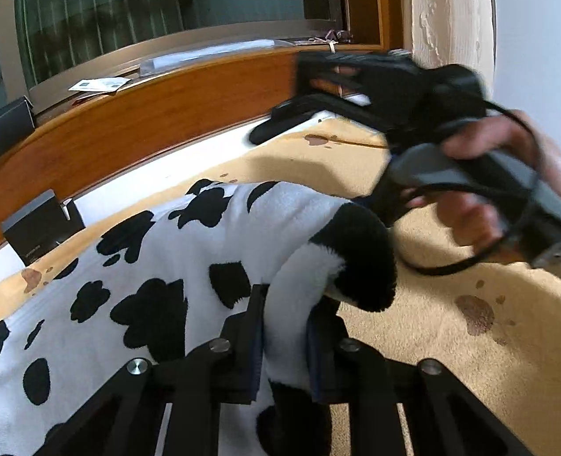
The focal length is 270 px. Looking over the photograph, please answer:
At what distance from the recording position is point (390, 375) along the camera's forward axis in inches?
2.53

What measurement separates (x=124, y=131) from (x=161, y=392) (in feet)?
1.14

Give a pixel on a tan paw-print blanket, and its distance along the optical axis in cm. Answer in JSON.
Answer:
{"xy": [464, 346], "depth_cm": 15.8}

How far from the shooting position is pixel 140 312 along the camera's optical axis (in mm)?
181

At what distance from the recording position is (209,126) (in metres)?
0.39

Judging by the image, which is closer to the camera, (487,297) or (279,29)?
(487,297)

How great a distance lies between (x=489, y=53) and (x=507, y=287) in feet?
2.27

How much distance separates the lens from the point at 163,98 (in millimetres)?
320

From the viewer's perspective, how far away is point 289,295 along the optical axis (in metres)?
0.10

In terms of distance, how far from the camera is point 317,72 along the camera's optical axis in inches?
6.20

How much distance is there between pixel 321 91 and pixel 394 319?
0.580 ft

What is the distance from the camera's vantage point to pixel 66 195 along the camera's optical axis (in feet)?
0.95

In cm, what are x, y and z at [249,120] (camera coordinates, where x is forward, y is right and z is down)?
(42.6, -5.2, -17.9)

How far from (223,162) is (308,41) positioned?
302mm

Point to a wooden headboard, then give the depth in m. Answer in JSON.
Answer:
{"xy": [147, 130], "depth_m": 0.330}

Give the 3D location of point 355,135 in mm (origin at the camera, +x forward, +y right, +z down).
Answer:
(456, 135, -165)

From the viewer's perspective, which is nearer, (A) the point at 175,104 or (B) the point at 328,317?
(B) the point at 328,317

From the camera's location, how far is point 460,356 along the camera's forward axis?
6.05 inches

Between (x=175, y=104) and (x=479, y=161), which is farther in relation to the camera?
(x=175, y=104)
